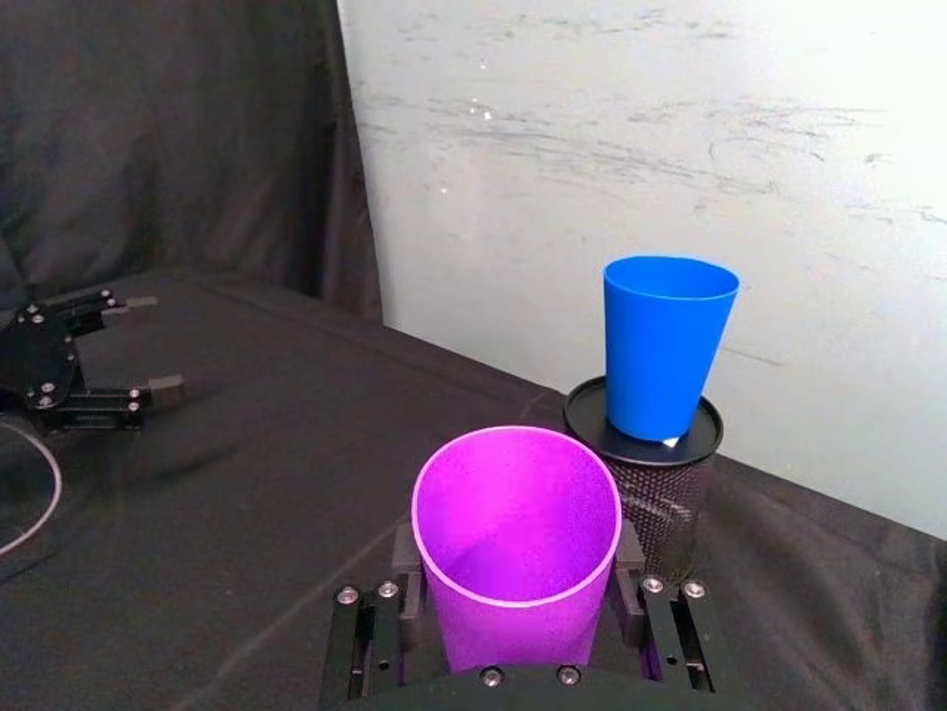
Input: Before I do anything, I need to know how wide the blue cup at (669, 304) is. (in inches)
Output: 2.0 in
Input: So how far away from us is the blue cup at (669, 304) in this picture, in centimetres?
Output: 25.3 cm
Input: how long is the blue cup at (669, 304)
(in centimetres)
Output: 9.8 cm
